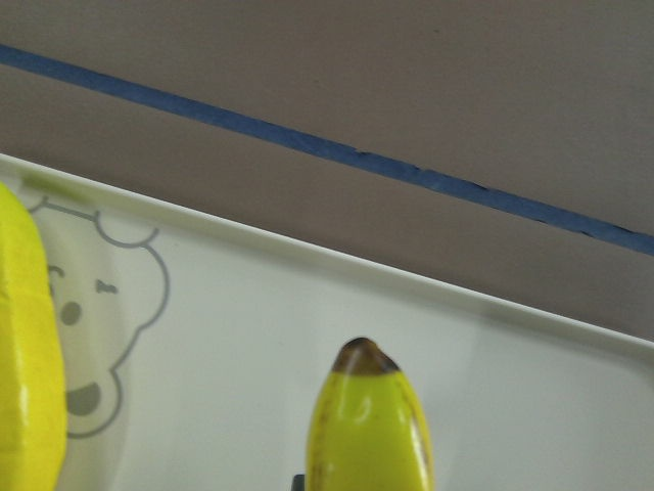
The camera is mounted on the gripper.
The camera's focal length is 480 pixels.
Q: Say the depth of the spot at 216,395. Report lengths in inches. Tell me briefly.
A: The camera sees the spot at 216,395 at a depth of 8.4 in.
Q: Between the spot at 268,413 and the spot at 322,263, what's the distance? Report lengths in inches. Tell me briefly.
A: The distance separating the spot at 268,413 and the spot at 322,263 is roughly 2.8 in.
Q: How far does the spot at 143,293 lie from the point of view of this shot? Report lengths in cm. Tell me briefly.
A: From the viewpoint of this photo, the spot at 143,293 is 22.0 cm away.
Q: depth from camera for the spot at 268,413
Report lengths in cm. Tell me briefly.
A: Seen from the camera, the spot at 268,413 lies at a depth of 21.3 cm.
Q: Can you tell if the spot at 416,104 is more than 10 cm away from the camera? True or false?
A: True
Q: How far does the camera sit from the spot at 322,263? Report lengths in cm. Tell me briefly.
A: The distance between the lens and the spot at 322,263 is 22.4 cm.
